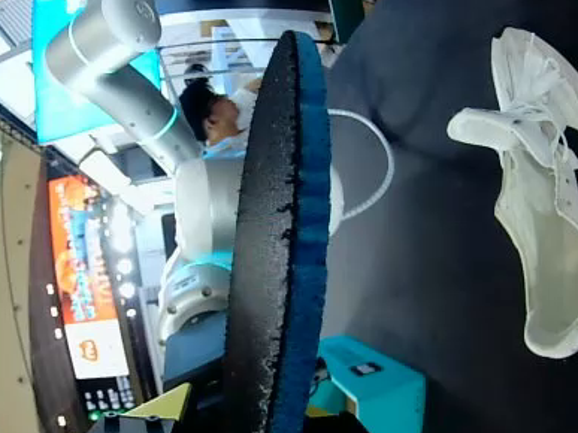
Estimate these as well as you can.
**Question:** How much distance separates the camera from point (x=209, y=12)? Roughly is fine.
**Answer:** 166 centimeters

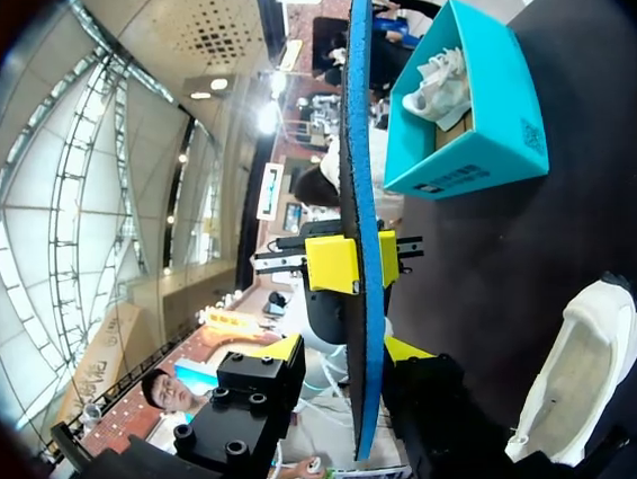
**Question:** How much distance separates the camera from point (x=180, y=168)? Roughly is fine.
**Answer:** 517 centimeters

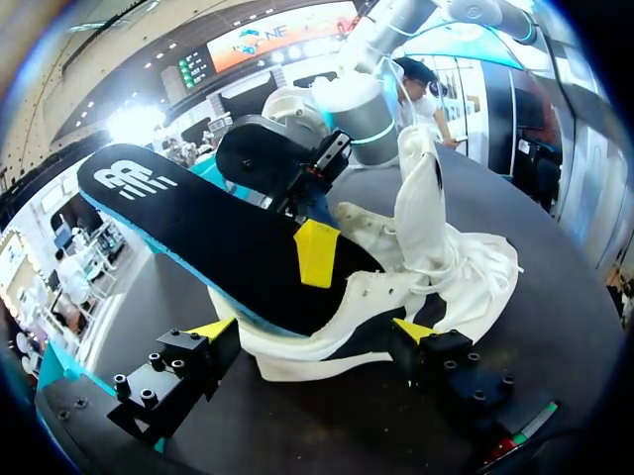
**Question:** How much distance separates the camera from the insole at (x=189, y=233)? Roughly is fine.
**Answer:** 10 centimeters

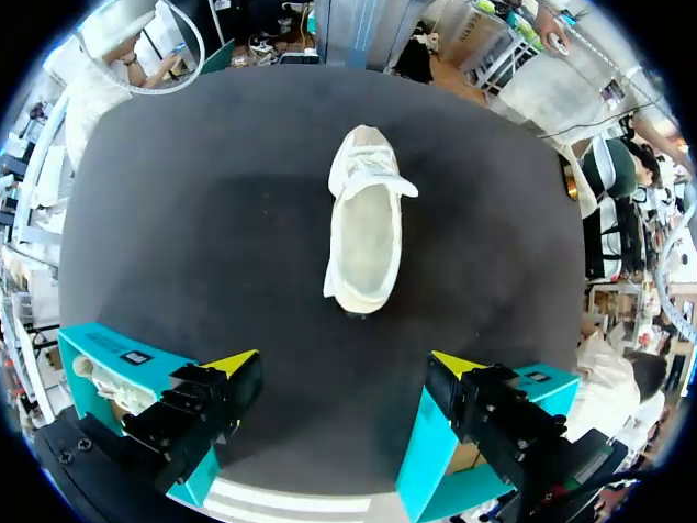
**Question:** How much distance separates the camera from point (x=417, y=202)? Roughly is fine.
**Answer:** 38 centimeters

